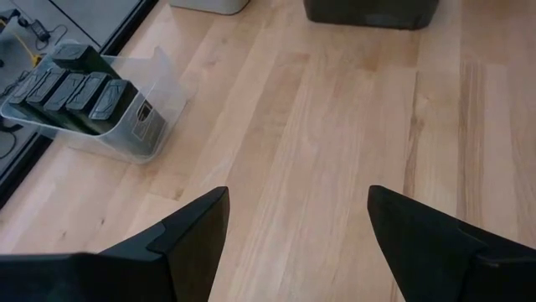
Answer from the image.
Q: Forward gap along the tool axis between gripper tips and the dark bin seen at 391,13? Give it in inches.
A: The dark bin seen at 391,13 is 11.8 inches ahead.
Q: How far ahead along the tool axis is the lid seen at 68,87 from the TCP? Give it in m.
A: 0.229 meters forward.
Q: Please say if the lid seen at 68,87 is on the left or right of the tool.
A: Should be left.
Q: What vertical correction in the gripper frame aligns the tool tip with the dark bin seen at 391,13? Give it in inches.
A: In the gripper's frame, the vertical correction needed to align with the dark bin seen at 391,13 is 4.2 inches up.
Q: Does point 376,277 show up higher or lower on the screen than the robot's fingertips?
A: Point 376,277 is lower in the picture.
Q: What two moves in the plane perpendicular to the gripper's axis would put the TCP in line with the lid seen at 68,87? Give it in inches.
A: The in-plane displacement from the gripper axis to the lid seen at 68,87 amounts to 9.9 inches left and 0.8 inches up.
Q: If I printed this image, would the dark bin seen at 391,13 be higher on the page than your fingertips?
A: Yes.
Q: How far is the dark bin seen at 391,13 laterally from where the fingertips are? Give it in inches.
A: Roughly 5.9 inches right for the dark bin seen at 391,13.
